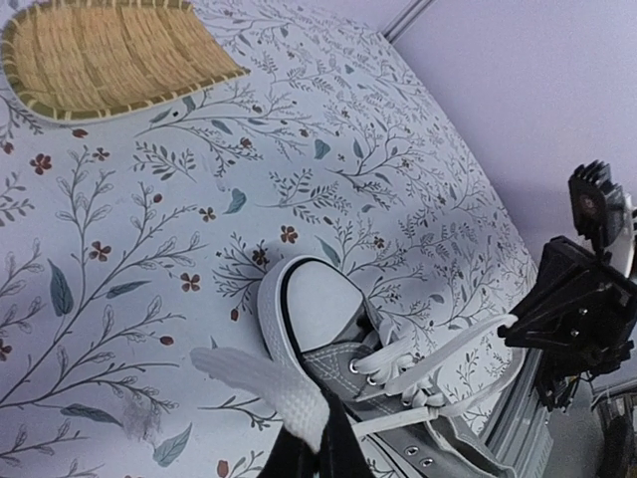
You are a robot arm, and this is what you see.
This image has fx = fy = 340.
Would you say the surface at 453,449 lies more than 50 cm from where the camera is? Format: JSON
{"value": false}

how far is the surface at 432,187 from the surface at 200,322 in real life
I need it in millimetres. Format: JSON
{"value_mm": 370}

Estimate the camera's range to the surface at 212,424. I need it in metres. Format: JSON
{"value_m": 0.173}

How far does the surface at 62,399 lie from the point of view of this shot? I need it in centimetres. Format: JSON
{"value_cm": 13.1}

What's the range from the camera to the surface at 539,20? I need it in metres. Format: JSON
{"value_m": 0.494}

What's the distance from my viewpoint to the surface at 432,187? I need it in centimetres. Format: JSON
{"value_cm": 45.7}

